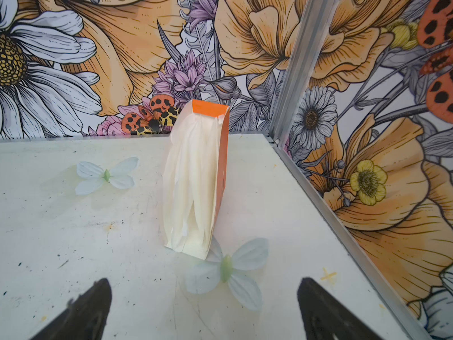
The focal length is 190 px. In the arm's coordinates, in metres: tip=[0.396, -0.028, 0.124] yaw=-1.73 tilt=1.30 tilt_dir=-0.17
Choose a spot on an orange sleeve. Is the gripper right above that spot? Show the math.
Orange sleeve: at (208, 107)
Spot straight below the gripper: below the image
Gap right in the image ≈ 0.007 m
Gap up in the image ≈ 0.198 m
Image right, in the arm's axes = (cos(yaw), sin(yaw)) = (cos(-1.73), sin(-1.73)) = (-0.159, -0.987)
Image up, in the arm's axes = (-sin(yaw), cos(yaw)) = (0.987, -0.159)
Move = gap right × image right + gap up × image up = 0.007 × (-0.159, -0.987) + 0.198 × (0.987, -0.159) = (0.194, -0.038) m
Target = tip + move = (0.396, -0.028) + (0.194, -0.038) = (0.590, -0.066) m
Distance to move = √(0.194² + (-0.038)²) = 0.198 m
Lined up (within 0.02 m)? 0.198 ≥ 0.02, so no
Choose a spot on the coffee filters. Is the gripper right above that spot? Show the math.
Coffee filters: at (191, 188)
Spot straight below the gripper: below the image
Gap right in the image ≈ -0.009 m
Gap up in the image ≈ 0.113 m
Image right, in the arm's axes = (cos(yaw), sin(yaw)) = (cos(-1.73), sin(-1.73)) = (-0.159, -0.987)
Image up, in the arm's axes = (-sin(yaw), cos(yaw)) = (0.987, -0.159)
Move = gap right × image right + gap up × image up = -0.009 × (-0.159, -0.987) + 0.113 × (0.987, -0.159) = (0.113, -0.009) m
Target = tip + move = (0.396, -0.028) + (0.113, -0.009) = (0.509, -0.037) m
Distance to move = √(0.113² + (-0.009)²) = 0.113 m
Lined up (within 0.02 m)? 0.113 ≥ 0.02, so no
